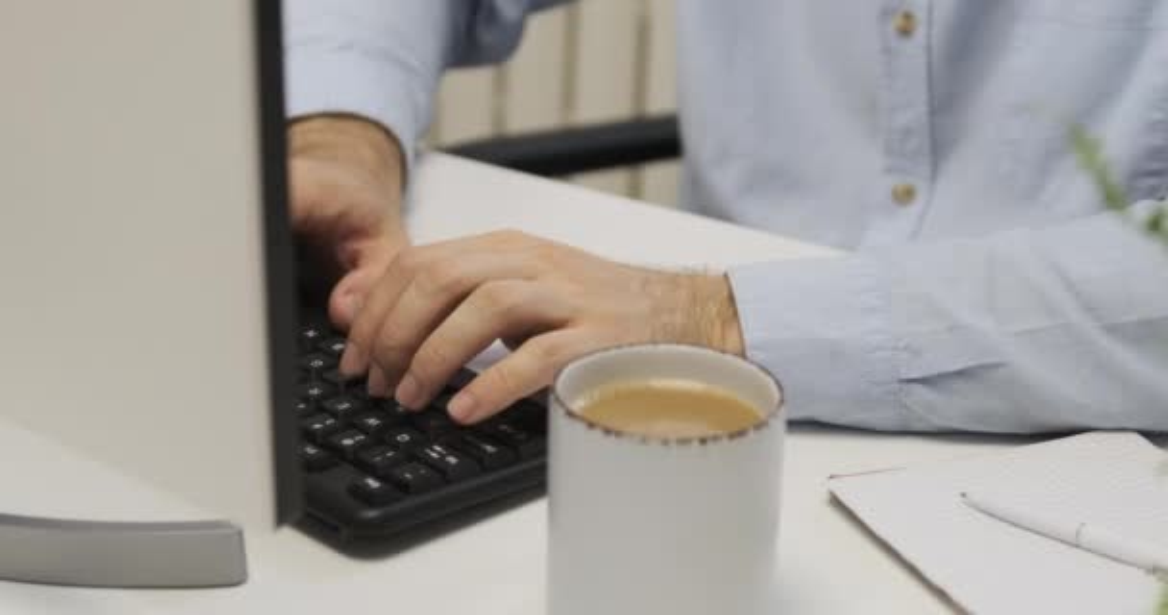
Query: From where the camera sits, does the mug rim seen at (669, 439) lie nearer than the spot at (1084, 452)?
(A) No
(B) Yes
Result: B
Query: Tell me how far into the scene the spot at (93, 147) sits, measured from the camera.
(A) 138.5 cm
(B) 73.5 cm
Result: B
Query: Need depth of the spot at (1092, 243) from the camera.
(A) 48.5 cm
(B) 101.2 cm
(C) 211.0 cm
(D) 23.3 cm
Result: B
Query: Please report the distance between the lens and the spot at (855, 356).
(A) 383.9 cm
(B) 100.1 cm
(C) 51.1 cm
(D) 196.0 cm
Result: B
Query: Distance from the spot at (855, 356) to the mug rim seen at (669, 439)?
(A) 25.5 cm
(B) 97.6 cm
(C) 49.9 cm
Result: A
